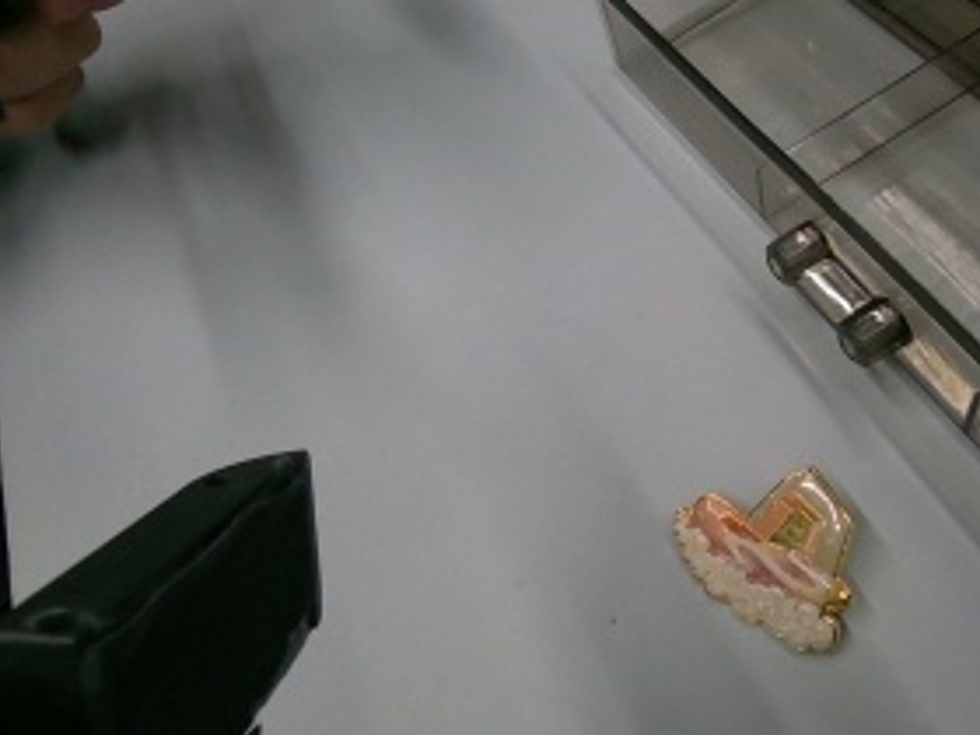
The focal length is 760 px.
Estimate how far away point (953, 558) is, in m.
0.145
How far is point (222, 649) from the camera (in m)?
0.062
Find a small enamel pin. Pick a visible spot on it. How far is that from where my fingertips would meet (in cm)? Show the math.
Where the fingertips would meet: pixel (660, 464), depth ≈ 11.2 cm
Small enamel pin: pixel (764, 554), depth ≈ 14.6 cm
Ahead = object depth − fingertip depth = 14.6 − 11.2 = 3.4 cm
Right of the fingertips ≈ 2.3 cm
Down from the fingertips ≈ 1.9 cm
Total distance = √(ahead² + right² + down²) = √(3.4² + 2.3² + 1.9²) = 4.5 cm
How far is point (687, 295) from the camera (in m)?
0.187
